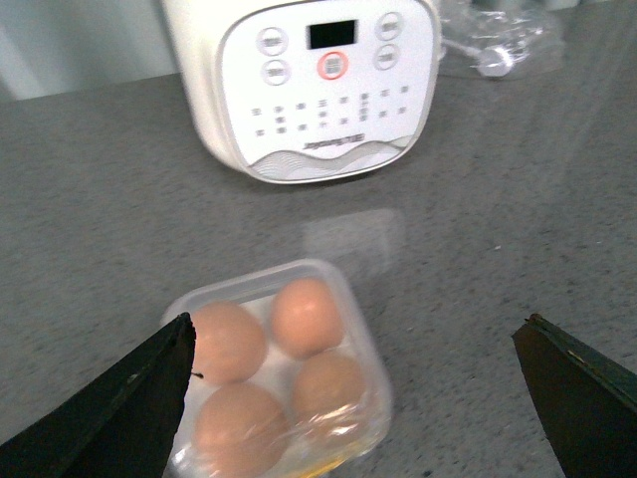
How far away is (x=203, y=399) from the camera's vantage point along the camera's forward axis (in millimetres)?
175

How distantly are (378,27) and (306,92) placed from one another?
0.06 meters

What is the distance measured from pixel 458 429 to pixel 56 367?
0.25 meters

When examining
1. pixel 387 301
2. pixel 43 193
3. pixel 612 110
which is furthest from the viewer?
pixel 612 110

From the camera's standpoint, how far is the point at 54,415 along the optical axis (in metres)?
0.07

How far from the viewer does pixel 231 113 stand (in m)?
0.27

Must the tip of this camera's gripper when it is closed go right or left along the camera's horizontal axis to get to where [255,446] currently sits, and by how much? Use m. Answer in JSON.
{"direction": "left", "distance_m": 0.036}

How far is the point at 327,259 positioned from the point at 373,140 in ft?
0.33

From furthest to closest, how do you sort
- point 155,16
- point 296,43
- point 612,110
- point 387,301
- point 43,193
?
point 155,16 > point 612,110 > point 43,193 > point 387,301 > point 296,43

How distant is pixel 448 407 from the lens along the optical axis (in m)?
0.23

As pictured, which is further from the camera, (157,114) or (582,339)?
(157,114)

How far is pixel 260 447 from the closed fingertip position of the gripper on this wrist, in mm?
101

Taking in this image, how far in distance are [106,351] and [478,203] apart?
30.7 cm

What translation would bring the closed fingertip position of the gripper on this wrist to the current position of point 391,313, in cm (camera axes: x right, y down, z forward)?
(4.1, 2.5, 16.9)

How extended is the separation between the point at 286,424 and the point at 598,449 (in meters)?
0.14

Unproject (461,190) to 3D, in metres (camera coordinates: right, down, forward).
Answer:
(0.127, -0.048, 0.352)

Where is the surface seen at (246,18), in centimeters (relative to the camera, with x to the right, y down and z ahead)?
(-4.2, -13.2, 22.9)

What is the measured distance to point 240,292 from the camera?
0.21 metres

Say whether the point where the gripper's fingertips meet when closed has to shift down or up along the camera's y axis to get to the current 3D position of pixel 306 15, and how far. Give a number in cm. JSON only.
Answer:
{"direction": "up", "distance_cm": 15.8}

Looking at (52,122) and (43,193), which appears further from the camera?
(52,122)

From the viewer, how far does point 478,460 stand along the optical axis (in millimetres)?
210

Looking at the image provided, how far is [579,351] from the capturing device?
8.4cm

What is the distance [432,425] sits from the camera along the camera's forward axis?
0.22m

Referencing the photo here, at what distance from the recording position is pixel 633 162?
37.2 centimetres

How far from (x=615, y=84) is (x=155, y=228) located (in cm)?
53.8

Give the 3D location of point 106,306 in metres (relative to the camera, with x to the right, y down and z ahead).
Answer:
(-0.150, 0.043, 0.280)

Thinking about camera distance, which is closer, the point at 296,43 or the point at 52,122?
the point at 296,43
